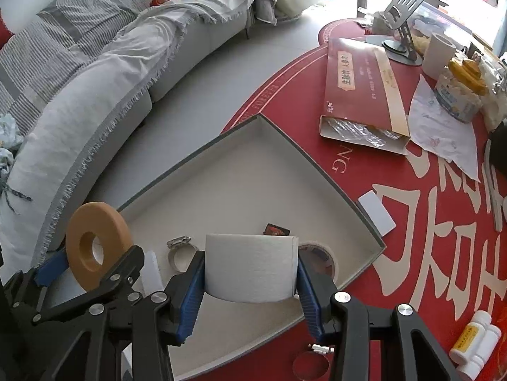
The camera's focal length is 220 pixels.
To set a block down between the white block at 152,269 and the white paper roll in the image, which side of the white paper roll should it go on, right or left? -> left
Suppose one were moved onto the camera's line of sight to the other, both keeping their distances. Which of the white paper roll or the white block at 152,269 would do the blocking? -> the white paper roll
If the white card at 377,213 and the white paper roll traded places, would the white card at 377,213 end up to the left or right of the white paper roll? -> left
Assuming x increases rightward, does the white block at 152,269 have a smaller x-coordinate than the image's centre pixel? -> yes
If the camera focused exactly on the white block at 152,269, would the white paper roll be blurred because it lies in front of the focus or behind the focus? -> in front of the focus
